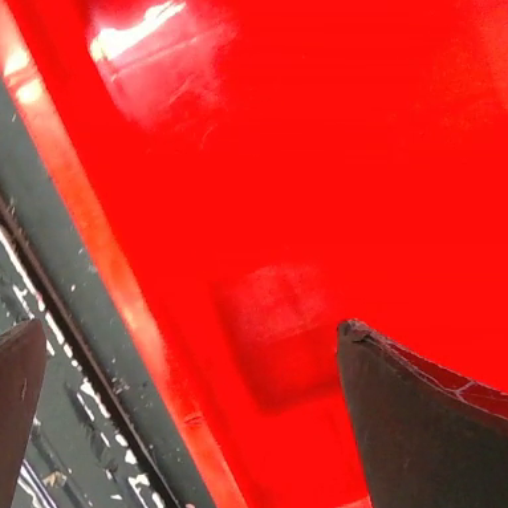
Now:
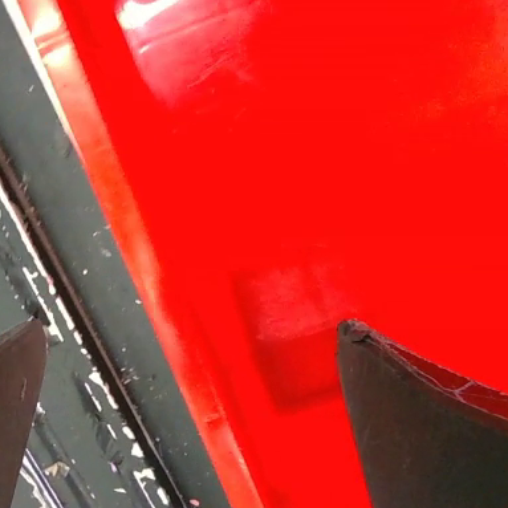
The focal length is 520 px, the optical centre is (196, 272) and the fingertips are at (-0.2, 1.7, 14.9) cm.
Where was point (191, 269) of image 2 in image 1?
[171, 280]
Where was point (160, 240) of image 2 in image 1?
[133, 253]
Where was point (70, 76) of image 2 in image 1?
[40, 106]
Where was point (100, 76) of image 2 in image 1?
[69, 104]
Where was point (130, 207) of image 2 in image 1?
[102, 224]
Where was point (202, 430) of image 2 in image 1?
[183, 432]
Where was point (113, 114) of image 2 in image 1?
[82, 140]
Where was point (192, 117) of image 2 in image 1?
[167, 136]
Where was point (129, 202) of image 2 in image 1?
[101, 220]
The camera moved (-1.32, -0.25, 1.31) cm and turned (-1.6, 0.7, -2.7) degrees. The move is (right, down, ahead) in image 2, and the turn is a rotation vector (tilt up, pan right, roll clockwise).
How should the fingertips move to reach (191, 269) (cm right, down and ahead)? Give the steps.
Same point in image 1: (171, 280)
Lens distortion: small
Corrected for the turn = (171, 280) rotated by (1.6, -0.7, 2.7) degrees = (165, 264)
Parallax in x = 165 − 191 = -26 px
Pixels from centre = 165 − 196 = -31 px
Depth = (focal length × move right − pixels from centre × move ahead) / parallax = (520 × (-1.32) − (-31) × 1.31) / (-26) = (-686.4 − (-40.61)) / (-26) = -645.79 / (-26) = 24.8 cm
Right of the camera = (x − centre x) × depth / focal length = (191 − 196) × 24.8 / 520 = -0.2 cm
Down from the camera = (y − centre y) × depth / focal length = (269 − 272) × 24.8 / 520 = -0.1 cm
From the fingertips = (right, down, depth) − fingertips = (-0.2, -0.1, 24.8) − (-0.2, 1.7, 14.9) = (0.0, -1.8, 9.9) cm
Would closing now pinch that exact spot? no
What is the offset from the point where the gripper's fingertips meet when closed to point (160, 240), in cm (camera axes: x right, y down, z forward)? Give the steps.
Same point in image 1: (133, 253)
Lens distortion: small
Corrected for the turn = (133, 253) rotated by (1.6, -0.7, 2.7) degrees = (128, 235)
Parallax in x = 128 − 160 = -32 px
Pixels from centre = 128 − 196 = -68 px
Depth = (focal length × move right − pixels from centre × move ahead) / parallax = (520 × (-1.32) − (-68) × 1.31) / (-32) = (-686.4 − (-89.08)) / (-32) = -597.32 / (-32) = 18.7 cm
Right of the camera = (x − centre x) × depth / focal length = (160 − 196) × 18.7 / 520 = -1.3 cm
Down from the camera = (y − centre y) × depth / focal length = (240 − 272) × 18.7 / 520 = -1.2 cm
From the fingertips = (right, down, depth) − fingertips = (-1.3, -1.2, 18.7) − (-0.2, 1.7, 14.9) = (-1.1, -2.9, 3.8) cm
Would closing now pinch that exact spot? no
